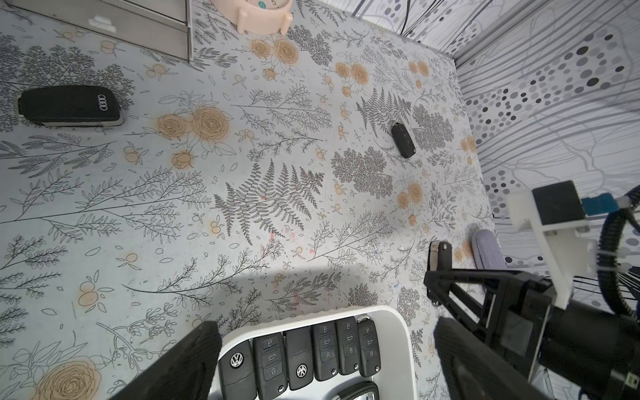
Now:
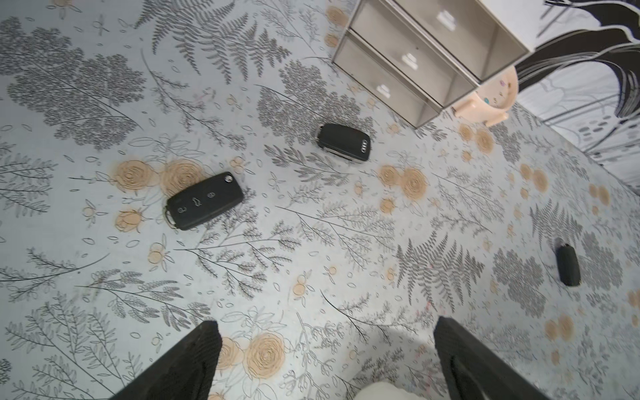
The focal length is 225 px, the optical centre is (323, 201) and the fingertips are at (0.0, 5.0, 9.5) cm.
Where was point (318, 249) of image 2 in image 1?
[99, 244]
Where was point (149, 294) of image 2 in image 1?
out of view
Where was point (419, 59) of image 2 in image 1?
out of view
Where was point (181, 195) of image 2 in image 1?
out of view
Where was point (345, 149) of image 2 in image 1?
[75, 115]
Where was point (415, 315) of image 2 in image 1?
[261, 252]
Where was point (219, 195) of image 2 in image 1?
out of view
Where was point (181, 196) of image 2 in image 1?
out of view
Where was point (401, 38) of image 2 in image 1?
out of view
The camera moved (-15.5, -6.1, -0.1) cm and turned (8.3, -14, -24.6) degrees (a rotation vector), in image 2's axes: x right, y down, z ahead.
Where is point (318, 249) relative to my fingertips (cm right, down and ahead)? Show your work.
In image 1: (99, 244)
Lens distortion: small
Without the rotation = (99, 244) rotated by (-8.3, 14, 24.6) degrees = (182, 195)
Shift in x = 182 − 318 = -136 px
Pixels from centre = 182 − 323 = -141 px
Depth = (focal length × move right − pixels from centre × move ahead) ÷ shift = (225 × (-15.5) − (-141) × (-0.1)) ÷ (-136) = (-3487.5 − 14.1) ÷ (-136) = -3501.6 ÷ (-136) = 25.7 cm
Right of the camera ≈ -0.5 cm
Down from the camera ≈ 5.2 cm
Offset = (right, down, depth) − fingertips = (-0.5, 5.2, 25.7) − (0.0, 5.0, 9.5) = (-0.5, 0.2, 16.2) cm
Between the fingers? no
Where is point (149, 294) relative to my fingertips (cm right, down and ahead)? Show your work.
In image 1: out of view, so can't triangulate
Estimated depth ≈ 20.1 cm
Right of the camera ≈ -15.6 cm
Down from the camera ≈ 7.8 cm
Offset = (right, down, depth) − fingertips = (-15.6, 7.8, 20.1) − (0.0, 5.0, 9.5) = (-15.6, 2.8, 10.6) cm
Between the fingers? no
